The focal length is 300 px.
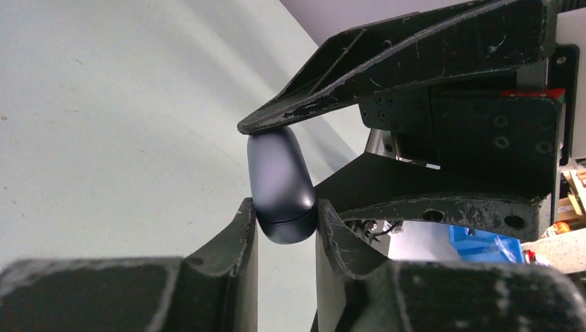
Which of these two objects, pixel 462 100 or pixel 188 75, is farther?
pixel 188 75

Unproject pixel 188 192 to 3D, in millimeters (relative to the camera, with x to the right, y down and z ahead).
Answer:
(-140, 35, 391)

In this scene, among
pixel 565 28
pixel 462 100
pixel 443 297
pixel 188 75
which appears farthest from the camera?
pixel 188 75

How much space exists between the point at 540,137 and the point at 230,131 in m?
0.41

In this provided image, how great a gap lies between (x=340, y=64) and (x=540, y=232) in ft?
0.38

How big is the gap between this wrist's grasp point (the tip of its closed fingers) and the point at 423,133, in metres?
0.08

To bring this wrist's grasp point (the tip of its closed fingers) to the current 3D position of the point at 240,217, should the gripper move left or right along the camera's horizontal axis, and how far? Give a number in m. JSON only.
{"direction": "left", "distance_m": 0.019}

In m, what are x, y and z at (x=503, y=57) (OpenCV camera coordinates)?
(0.069, -0.036, 0.098)

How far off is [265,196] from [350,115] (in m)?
0.63

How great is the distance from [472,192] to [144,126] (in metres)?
0.37

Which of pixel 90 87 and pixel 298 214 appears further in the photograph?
pixel 90 87

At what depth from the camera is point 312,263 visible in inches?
19.29

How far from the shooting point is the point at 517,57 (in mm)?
96

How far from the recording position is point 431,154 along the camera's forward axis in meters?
0.17

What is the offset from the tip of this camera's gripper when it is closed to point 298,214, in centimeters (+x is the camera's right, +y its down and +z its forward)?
(0.3, 0.1, -2.3)

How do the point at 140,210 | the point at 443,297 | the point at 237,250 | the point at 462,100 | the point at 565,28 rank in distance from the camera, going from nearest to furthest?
1. the point at 443,297
2. the point at 237,250
3. the point at 565,28
4. the point at 462,100
5. the point at 140,210

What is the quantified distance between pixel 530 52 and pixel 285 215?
0.335ft

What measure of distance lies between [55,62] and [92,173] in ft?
0.45

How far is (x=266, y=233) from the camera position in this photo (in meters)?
0.10

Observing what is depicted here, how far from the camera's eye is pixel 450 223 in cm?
14.6

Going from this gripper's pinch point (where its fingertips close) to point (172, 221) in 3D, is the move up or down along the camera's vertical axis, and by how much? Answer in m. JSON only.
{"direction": "down", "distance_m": 0.049}

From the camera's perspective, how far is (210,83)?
477 millimetres

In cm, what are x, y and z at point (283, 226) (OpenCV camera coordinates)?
(-0.5, 2.5, 12.6)

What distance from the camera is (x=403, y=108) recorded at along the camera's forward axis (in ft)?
0.52

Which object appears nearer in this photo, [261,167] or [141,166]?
[261,167]

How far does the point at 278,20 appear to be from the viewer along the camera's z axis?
0.66 metres

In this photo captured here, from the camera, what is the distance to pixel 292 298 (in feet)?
1.45
